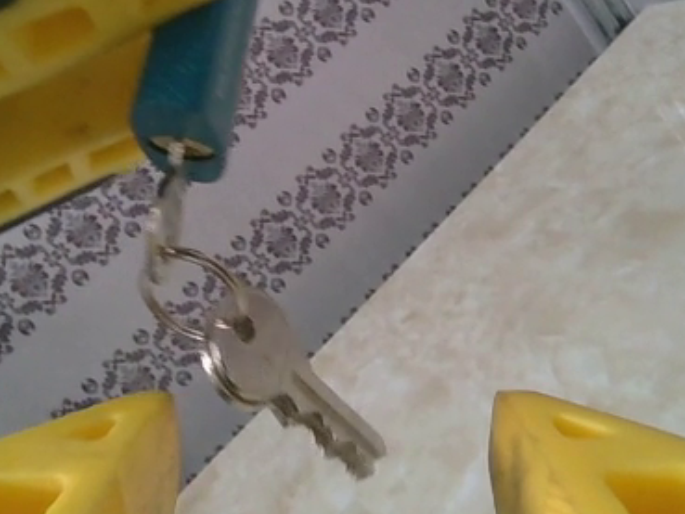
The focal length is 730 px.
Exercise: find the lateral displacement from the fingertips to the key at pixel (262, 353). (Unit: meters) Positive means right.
-0.01

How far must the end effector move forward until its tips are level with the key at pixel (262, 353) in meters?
0.02

